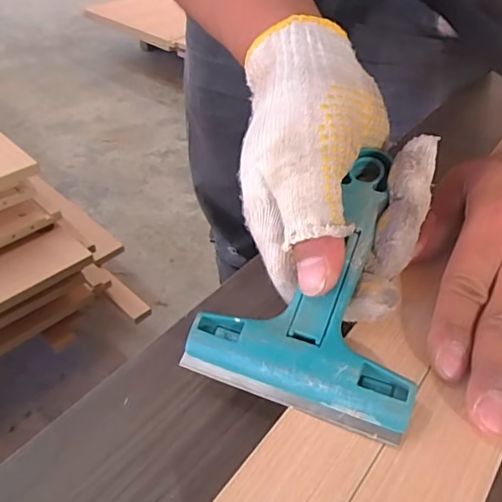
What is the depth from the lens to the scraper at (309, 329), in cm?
24.8
